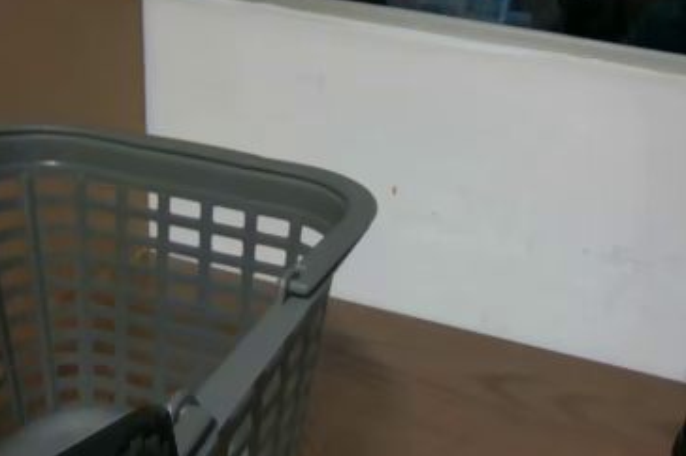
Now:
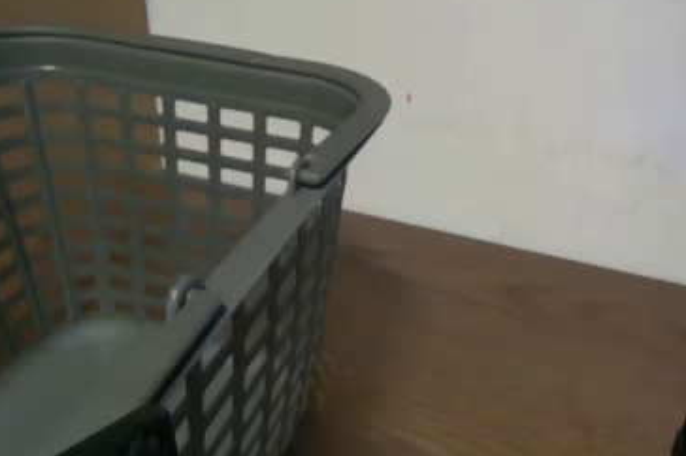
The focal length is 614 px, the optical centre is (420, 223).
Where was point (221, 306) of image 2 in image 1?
[212, 421]
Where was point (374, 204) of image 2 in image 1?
[358, 292]
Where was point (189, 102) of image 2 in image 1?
[183, 199]
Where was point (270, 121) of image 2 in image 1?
[261, 219]
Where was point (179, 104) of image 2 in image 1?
[174, 201]
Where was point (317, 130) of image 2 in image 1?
[306, 230]
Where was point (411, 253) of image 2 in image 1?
[394, 341]
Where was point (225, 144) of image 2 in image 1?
[216, 239]
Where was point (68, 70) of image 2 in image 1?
[69, 166]
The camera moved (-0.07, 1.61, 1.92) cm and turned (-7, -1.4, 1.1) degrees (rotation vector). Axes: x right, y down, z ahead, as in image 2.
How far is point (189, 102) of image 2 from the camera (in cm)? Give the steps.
Match in image 1: (183, 199)
Lens distortion: small
Corrected for the turn = (183, 199) rotated by (7, 1.4, -1.1) degrees = (196, 128)
Disparity in y = 128 - 102 = 26 px
Pixels from centre = 128 - 223 = -95 px
Depth = (focal length * move down - pixels from centre * move ahead) / disparity = (614 * 1.61 - (-95) * 1.92) / 26 = (988.54 - (-182.4)) / 26 = 1170.94 / 26 = 45.0 cm
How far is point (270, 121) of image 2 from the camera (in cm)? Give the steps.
Match in image 1: (261, 219)
Lens distortion: small
Corrected for the turn = (261, 219) rotated by (7, 1.4, -1.1) degrees = (275, 147)
Disparity in y = 147 - 121 = 26 px
Pixels from centre = 147 - 223 = -76 px
Depth = (focal length * move down - pixels from centre * move ahead) / disparity = (614 * 1.61 - (-76) * 1.92) / 26 = (988.54 - (-145.92)) / 26 = 1134.46 / 26 = 43.6 cm
